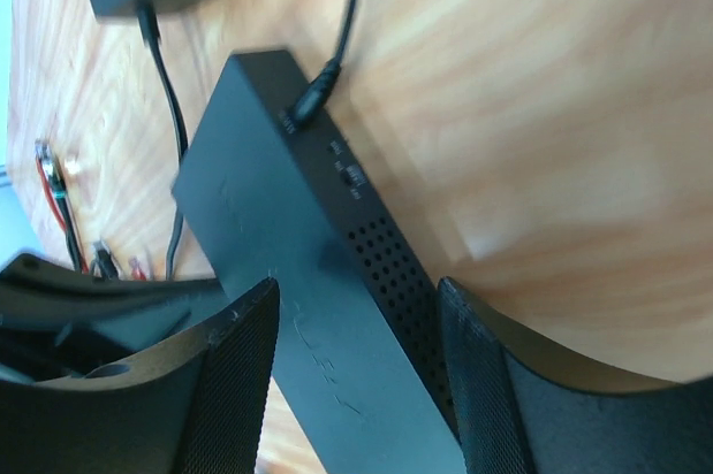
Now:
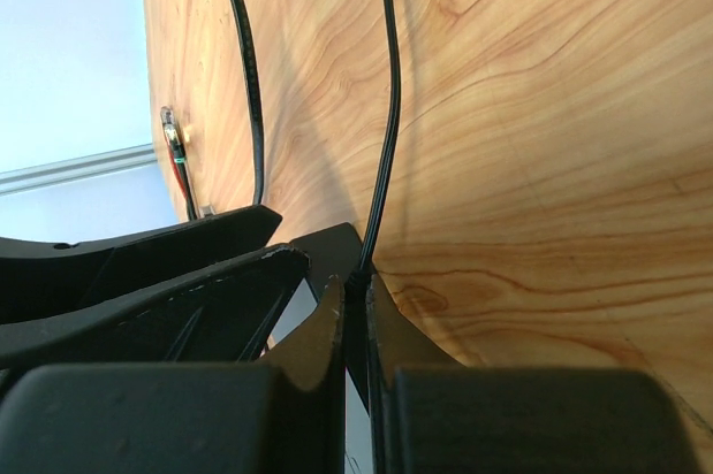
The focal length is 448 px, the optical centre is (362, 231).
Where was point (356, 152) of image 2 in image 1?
hidden
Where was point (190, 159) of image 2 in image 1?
[74, 194]
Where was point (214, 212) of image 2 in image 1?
[111, 250]
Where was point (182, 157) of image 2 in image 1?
[62, 191]
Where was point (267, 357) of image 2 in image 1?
on the gripper
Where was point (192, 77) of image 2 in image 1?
[87, 125]
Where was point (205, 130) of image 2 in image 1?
[102, 173]
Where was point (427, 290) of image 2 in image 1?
hidden
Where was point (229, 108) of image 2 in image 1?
[139, 163]
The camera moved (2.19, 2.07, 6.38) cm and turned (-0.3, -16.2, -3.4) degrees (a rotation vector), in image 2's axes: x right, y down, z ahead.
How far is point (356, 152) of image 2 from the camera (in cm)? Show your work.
Match in image 1: hidden, so can't triangulate
Estimated depth ~ 15.1 cm
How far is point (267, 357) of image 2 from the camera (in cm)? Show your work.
Match in image 1: it moves with the camera, so can't triangulate
Estimated depth ~ 8.5 cm
